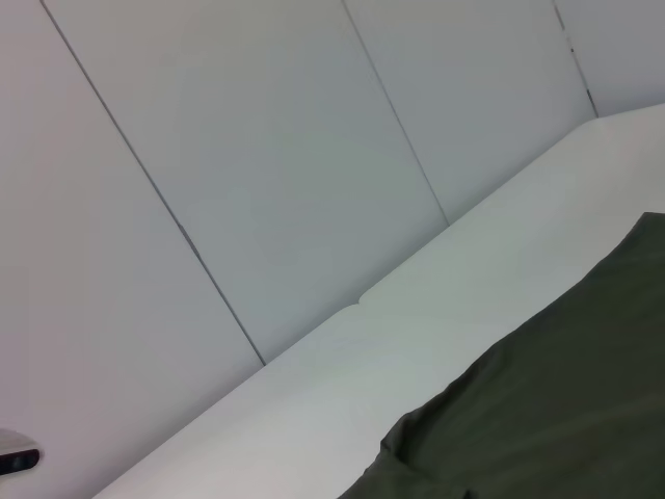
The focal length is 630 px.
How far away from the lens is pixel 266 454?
0.656 meters

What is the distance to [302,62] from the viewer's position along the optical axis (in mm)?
903

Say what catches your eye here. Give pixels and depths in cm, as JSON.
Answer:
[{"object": "shirt", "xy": [561, 416], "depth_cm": 47.4}]

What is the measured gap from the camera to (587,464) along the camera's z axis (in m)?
0.420

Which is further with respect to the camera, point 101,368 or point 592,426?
point 101,368

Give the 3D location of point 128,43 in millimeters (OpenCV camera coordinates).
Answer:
(-261, -261, 792)

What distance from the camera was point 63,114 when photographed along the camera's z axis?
0.765 metres

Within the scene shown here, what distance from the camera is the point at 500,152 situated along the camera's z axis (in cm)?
108.9

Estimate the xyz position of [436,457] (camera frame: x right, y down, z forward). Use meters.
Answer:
(0.078, 0.162, 0.500)

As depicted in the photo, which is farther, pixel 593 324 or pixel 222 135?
pixel 222 135

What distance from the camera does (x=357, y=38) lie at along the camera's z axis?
94.2 cm

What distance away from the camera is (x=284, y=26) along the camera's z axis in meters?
0.884

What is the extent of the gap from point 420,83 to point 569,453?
695 millimetres

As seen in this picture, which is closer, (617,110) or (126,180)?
(126,180)

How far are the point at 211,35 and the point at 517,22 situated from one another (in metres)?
0.537

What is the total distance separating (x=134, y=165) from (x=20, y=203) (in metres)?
0.139

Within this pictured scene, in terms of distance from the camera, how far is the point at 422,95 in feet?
3.295

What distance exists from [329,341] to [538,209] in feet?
1.143
